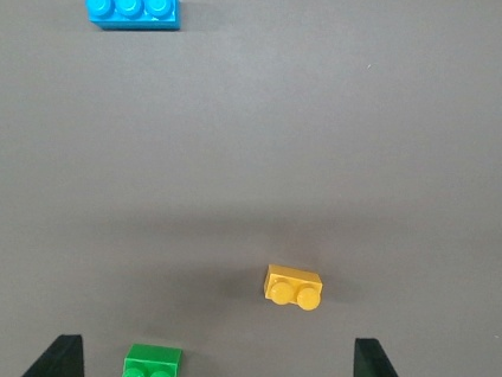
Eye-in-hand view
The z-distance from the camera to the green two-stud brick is 53.3 cm.
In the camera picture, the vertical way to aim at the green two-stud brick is down.
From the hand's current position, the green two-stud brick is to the left.
